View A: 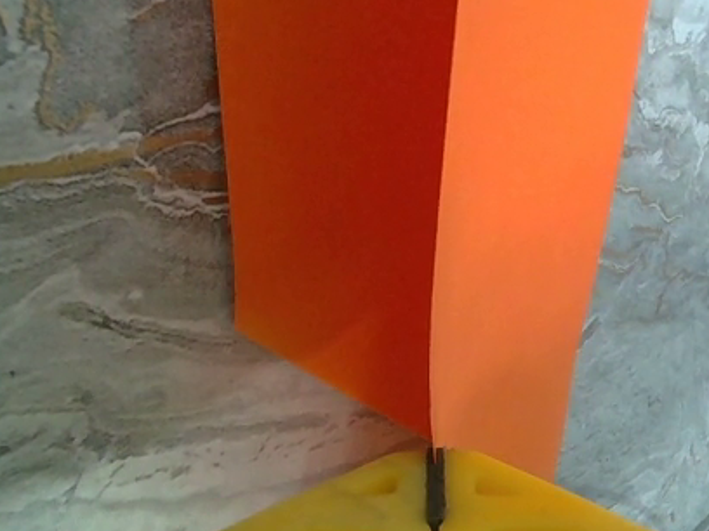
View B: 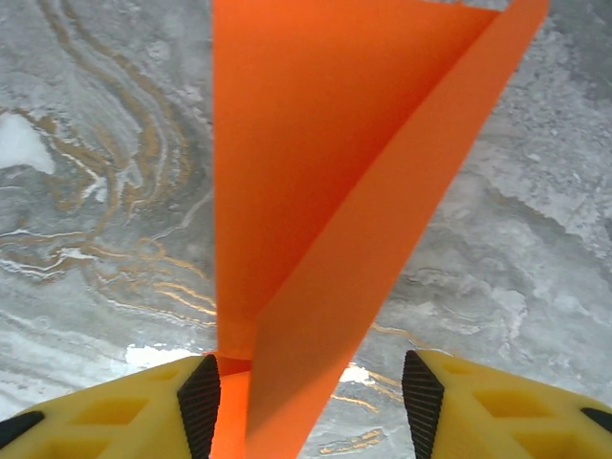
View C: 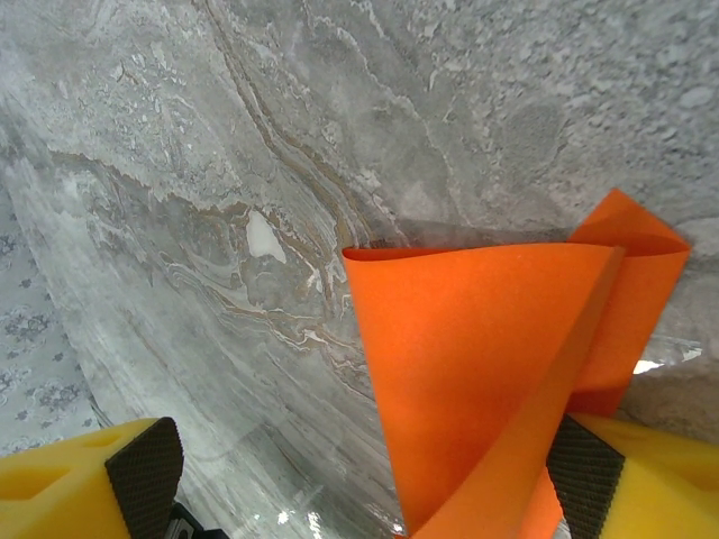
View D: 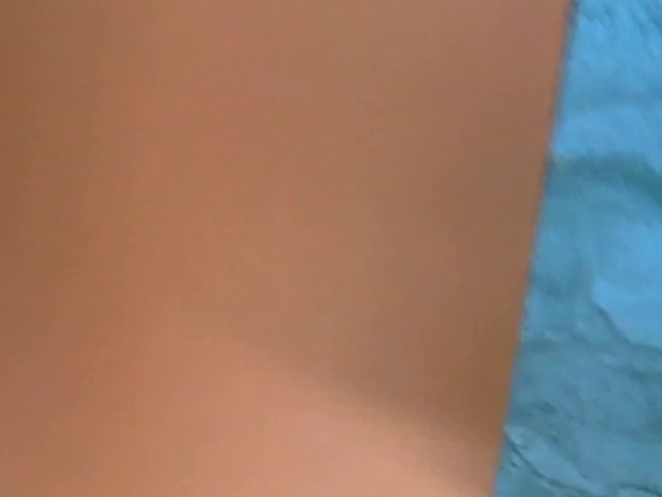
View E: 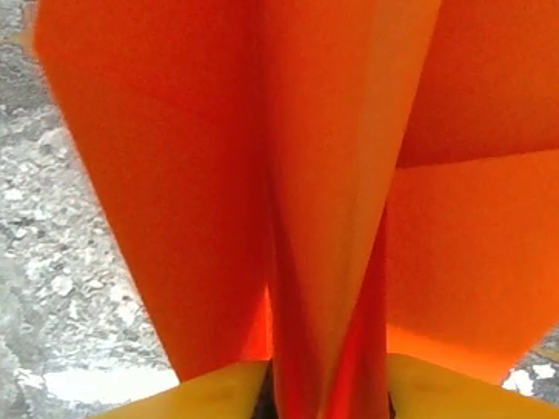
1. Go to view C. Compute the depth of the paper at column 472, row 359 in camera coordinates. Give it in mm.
96mm
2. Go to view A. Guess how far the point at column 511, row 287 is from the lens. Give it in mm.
91mm
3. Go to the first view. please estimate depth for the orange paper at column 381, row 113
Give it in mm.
70mm
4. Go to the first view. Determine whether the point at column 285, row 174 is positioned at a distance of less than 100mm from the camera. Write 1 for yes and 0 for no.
1
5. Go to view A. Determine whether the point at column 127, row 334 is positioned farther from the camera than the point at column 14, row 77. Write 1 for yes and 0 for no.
1
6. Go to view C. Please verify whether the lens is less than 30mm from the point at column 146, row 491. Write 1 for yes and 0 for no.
0
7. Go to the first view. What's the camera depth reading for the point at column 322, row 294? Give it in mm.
86mm
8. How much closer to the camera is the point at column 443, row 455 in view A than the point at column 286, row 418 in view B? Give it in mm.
39mm
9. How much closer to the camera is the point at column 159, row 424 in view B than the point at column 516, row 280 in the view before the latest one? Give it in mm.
43mm
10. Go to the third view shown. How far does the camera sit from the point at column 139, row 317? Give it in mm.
293mm
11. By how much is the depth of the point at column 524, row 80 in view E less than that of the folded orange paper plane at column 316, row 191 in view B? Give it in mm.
32mm
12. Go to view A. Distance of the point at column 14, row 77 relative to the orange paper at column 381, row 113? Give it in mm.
38mm
